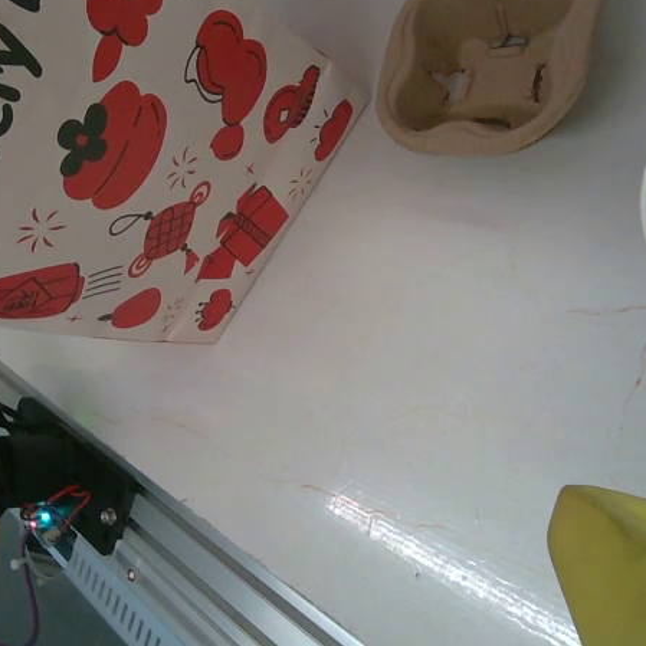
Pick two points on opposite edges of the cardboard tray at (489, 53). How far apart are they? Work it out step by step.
Physical size ≈ 10.5 cm
Edge pixels: (384, 61), (589, 61)
Size in the image = 589 - 384 = 205 px
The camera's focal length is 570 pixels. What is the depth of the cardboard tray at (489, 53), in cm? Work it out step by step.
Depth = focal length * physical size / size in the image = 570 * 10.5 / 205 = 29.2 cm
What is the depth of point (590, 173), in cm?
28.7
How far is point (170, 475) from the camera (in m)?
0.448
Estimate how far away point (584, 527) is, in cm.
8.5
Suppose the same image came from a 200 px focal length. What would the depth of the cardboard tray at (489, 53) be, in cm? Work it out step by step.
Depth = focal length * physical size / size in the image = 200 * 10.5 / 205 = 10.2 cm
